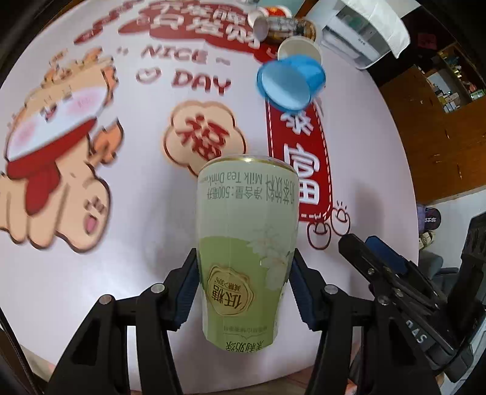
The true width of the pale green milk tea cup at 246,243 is 1.8 inches.
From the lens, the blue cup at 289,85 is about 7.1 inches away.
